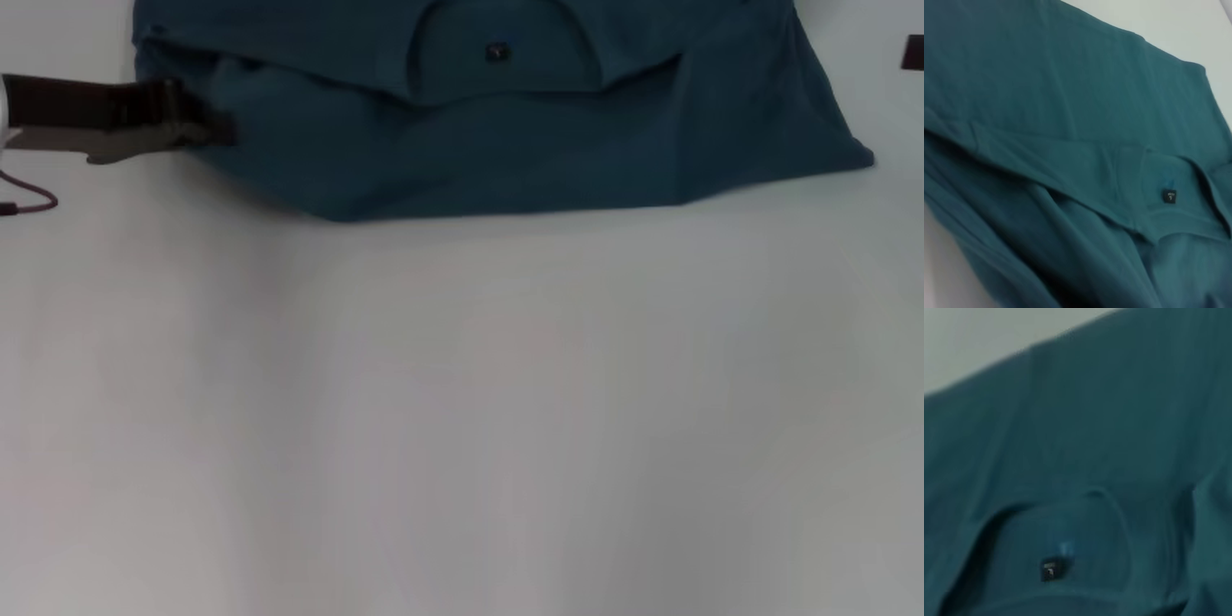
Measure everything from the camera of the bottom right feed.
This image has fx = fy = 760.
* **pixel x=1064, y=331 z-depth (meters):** 0.666
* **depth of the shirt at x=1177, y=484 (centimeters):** 44.7
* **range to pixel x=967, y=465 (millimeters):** 616
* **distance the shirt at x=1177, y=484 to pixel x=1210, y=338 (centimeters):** 11.7
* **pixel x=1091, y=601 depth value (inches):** 16.8
